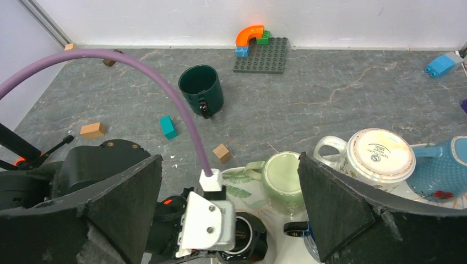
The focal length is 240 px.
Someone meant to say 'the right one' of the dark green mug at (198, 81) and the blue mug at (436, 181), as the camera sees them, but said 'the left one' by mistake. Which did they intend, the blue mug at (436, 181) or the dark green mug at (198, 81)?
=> The blue mug.
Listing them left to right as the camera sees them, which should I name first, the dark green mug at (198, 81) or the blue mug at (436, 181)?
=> The dark green mug.
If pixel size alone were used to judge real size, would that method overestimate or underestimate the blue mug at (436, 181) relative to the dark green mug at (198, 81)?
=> Overestimate.
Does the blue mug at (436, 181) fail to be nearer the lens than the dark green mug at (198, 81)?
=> No.
